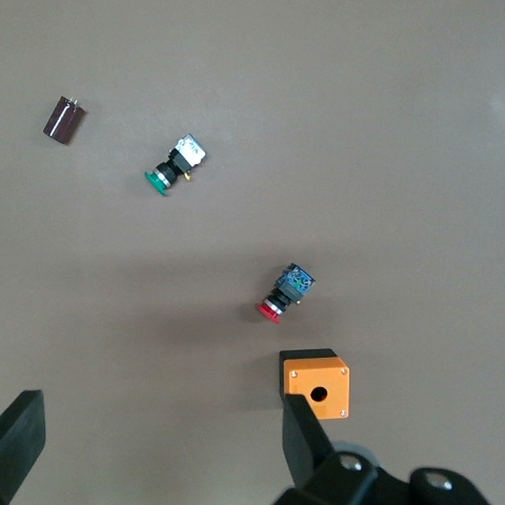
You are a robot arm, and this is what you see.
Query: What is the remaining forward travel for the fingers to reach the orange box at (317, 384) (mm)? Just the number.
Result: 337
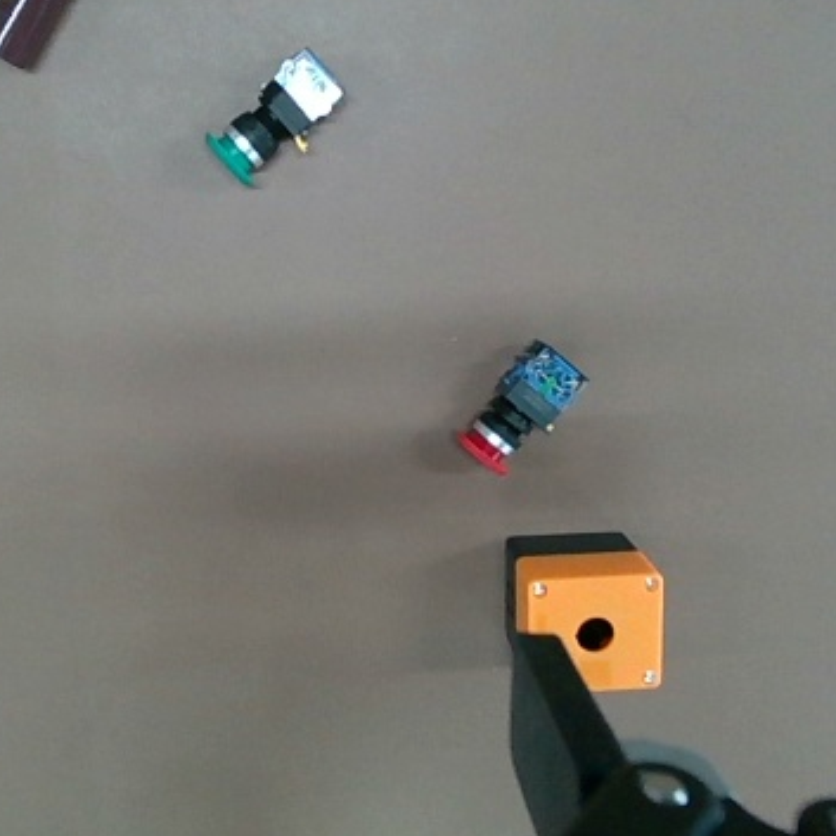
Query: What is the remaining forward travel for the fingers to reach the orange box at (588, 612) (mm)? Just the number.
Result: 338
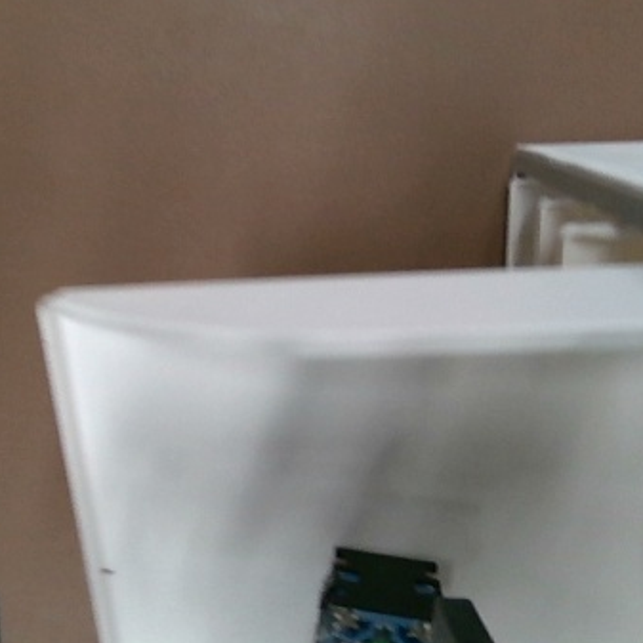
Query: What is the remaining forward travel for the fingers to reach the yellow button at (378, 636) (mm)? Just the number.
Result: 44
